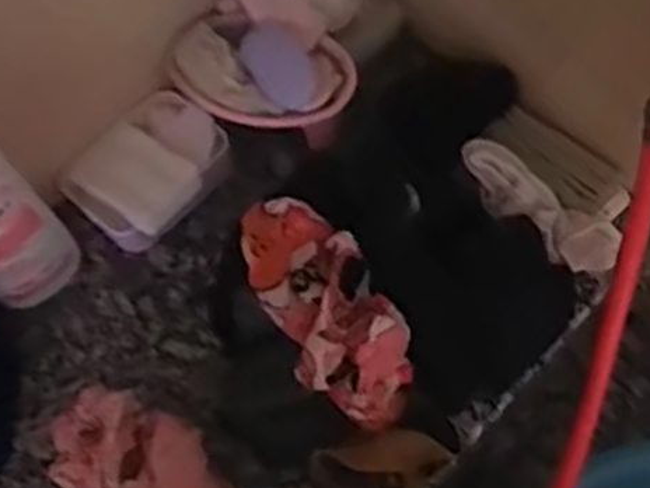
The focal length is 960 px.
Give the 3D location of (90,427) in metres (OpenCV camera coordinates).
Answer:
(-0.166, 0.135, 0.737)

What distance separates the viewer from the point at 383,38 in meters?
0.90

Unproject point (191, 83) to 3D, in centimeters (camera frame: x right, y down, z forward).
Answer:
(-10.2, -12.7, 84.3)

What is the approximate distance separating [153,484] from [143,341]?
164 mm

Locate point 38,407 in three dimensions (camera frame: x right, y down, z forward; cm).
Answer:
(-22.3, 13.4, 82.2)

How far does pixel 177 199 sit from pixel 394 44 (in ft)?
0.79

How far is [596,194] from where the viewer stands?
0.78m

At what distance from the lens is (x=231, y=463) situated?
2.493 feet

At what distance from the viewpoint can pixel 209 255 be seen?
84.9 cm

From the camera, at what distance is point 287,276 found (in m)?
0.70

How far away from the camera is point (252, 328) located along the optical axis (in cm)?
75.2

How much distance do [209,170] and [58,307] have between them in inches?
6.60

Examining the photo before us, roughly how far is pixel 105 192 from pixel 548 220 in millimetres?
365

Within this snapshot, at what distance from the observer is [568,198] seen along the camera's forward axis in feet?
2.55

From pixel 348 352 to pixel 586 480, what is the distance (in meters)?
0.24

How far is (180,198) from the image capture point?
2.727ft

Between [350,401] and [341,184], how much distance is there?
17.4cm

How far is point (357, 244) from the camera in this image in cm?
70.2
